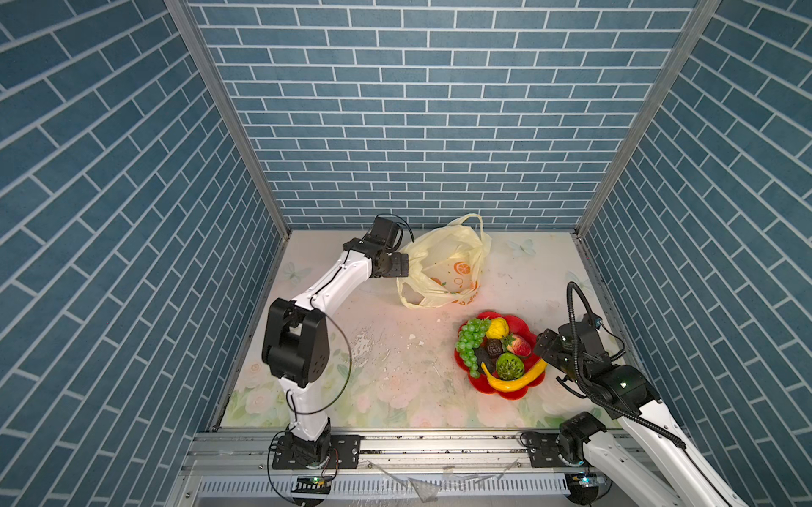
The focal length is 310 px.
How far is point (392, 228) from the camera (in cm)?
75.0
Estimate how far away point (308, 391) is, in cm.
53.4
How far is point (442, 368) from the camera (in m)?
0.89
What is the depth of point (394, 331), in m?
0.96
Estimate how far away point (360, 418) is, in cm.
80.7
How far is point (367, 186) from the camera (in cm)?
110.9
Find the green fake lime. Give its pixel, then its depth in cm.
(510, 366), 82.1 cm
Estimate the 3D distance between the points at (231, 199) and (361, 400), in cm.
69.1
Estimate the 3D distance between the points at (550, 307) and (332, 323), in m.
0.78
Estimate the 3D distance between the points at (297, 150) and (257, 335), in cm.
59.7
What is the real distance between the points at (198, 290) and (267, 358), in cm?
41.4
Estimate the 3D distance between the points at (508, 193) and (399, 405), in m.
0.79
